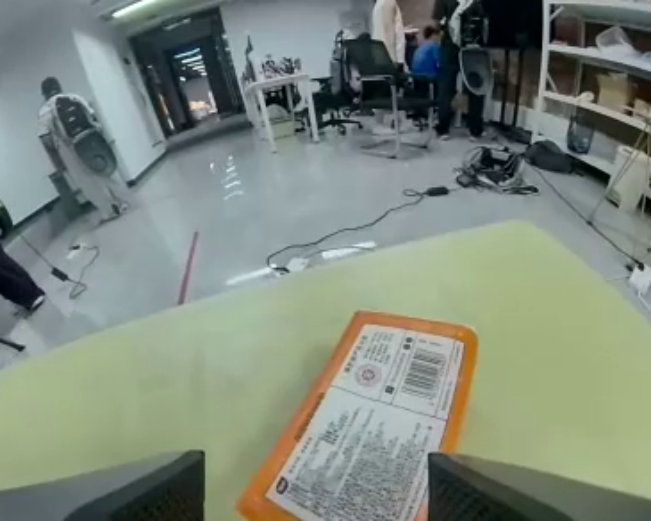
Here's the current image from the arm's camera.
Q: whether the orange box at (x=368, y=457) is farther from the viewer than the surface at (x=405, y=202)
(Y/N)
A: N
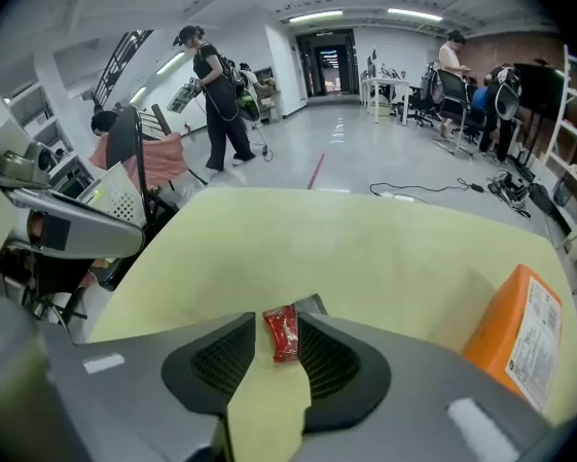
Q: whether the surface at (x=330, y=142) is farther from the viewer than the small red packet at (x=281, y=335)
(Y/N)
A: Y
